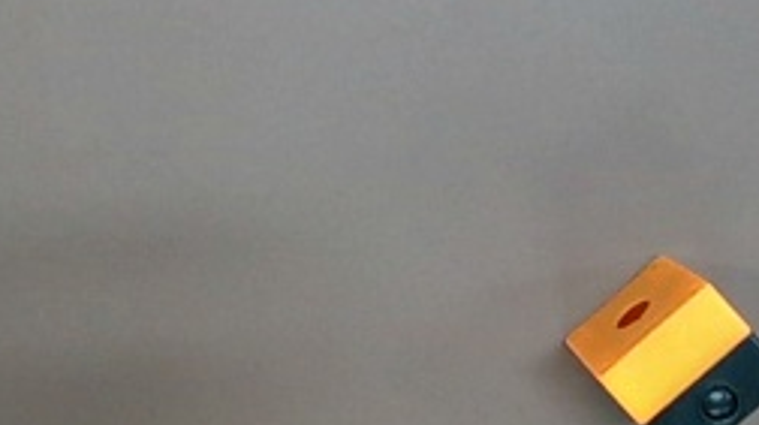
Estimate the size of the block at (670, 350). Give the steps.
Physical span ≈ 9.2 cm
Opposite edges: (617, 290), (735, 423)
Span in the image = √((735 − 617)² + (423 − 290)²) = 178 px
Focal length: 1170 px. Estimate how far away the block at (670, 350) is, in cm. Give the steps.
Distance = focal length × physical span / span in the image = 1170 × 9.2 / 178 = 60.5 cm
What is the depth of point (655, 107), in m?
0.629
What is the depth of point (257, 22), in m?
0.628
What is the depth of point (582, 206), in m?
0.636
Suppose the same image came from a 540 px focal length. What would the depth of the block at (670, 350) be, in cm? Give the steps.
Distance = focal length × physical span / span in the image = 540 × 9.2 / 178 = 27.9 cm
